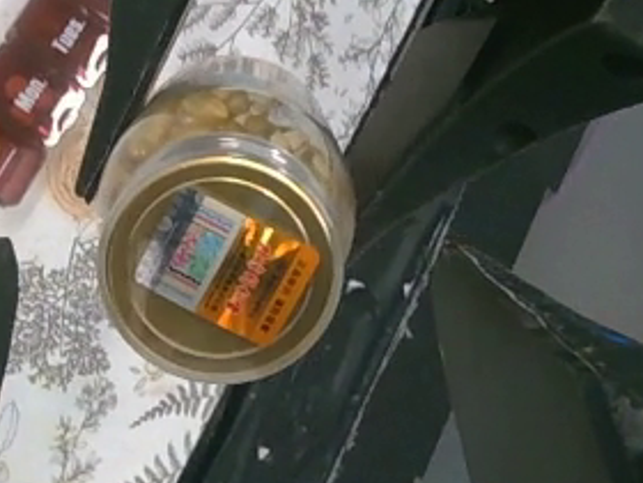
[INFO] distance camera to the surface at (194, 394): 0.414 m.
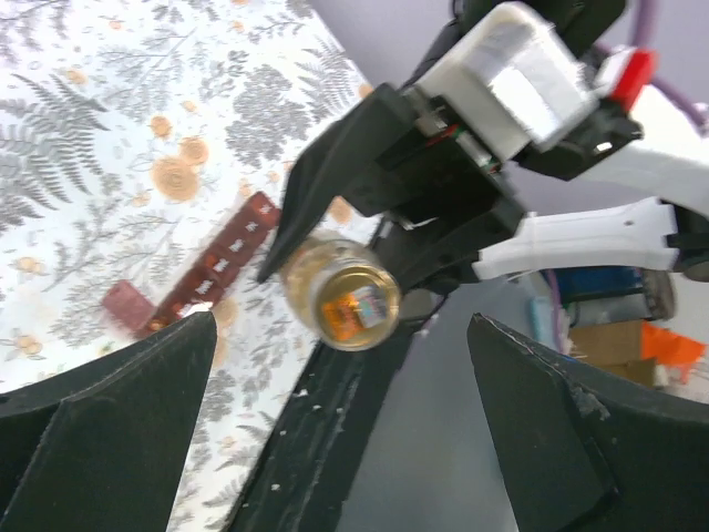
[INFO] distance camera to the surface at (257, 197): 0.470 m.
